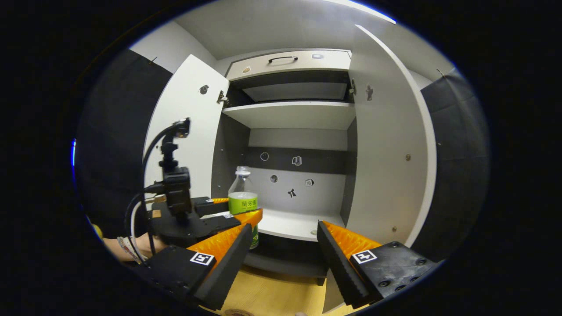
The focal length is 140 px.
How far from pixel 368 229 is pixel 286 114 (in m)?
0.47

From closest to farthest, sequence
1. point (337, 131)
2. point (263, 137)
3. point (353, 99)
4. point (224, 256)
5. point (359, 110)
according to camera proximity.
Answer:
point (224, 256) < point (359, 110) < point (353, 99) < point (337, 131) < point (263, 137)

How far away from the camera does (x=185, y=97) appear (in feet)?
1.00

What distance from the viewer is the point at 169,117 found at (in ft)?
0.90

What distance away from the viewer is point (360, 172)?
29.3 centimetres

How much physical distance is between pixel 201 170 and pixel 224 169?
130 mm

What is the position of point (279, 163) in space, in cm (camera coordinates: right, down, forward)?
(-0.9, 1.0, 64.5)

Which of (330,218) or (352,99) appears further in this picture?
(330,218)

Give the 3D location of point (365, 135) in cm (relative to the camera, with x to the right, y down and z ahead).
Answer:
(18.8, -6.6, 26.8)

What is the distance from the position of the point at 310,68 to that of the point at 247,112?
12.01 inches

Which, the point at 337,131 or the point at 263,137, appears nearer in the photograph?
the point at 337,131

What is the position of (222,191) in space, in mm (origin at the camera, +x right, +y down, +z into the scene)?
(-243, 139, 526)

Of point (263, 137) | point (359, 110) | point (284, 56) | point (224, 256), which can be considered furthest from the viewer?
point (263, 137)

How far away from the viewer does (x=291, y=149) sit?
634mm

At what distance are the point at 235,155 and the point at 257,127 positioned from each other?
0.661 feet

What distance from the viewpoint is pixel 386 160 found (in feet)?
0.57

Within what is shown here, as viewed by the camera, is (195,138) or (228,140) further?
(228,140)

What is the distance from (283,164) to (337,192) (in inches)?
11.11

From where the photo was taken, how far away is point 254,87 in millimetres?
556

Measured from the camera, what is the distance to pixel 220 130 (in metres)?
0.49

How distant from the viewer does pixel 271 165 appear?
2.150 feet

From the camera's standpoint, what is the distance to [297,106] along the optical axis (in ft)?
1.37

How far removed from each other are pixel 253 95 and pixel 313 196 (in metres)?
0.63
